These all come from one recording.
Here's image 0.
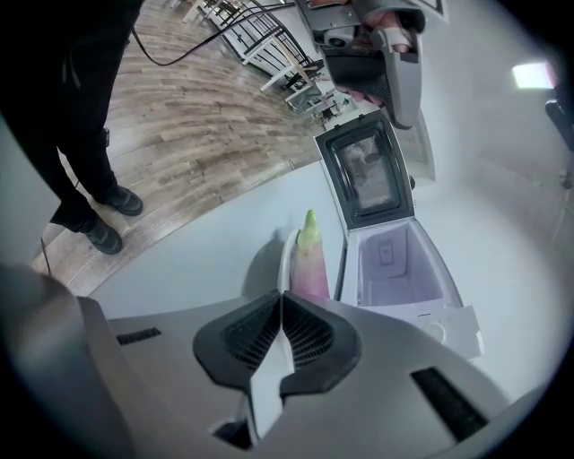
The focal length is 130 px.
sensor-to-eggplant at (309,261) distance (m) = 0.130
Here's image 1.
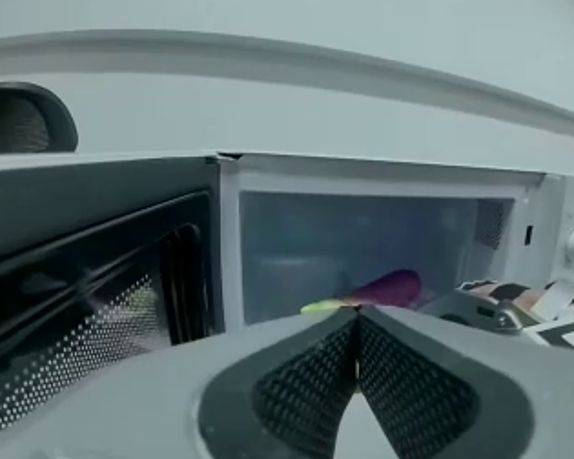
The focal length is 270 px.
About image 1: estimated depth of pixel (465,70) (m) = 1.088
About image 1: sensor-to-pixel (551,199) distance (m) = 0.212
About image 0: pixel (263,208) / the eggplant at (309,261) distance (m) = 0.079
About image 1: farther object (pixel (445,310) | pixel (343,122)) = pixel (343,122)
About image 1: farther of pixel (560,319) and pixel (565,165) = pixel (565,165)
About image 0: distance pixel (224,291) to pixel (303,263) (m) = 0.076
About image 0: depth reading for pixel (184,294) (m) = 0.074
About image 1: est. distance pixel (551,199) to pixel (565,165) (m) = 2.243
